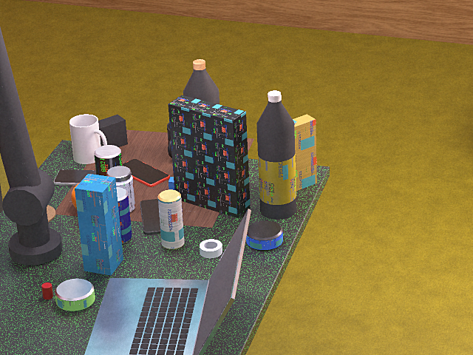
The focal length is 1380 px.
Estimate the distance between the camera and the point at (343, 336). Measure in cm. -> 394 centimeters.
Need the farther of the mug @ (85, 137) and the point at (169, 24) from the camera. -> The point at (169, 24).
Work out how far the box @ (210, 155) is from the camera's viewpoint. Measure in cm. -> 326 centimeters.
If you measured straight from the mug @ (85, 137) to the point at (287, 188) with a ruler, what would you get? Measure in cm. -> 59 centimeters.
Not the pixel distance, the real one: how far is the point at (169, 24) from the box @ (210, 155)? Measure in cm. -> 282 centimeters.
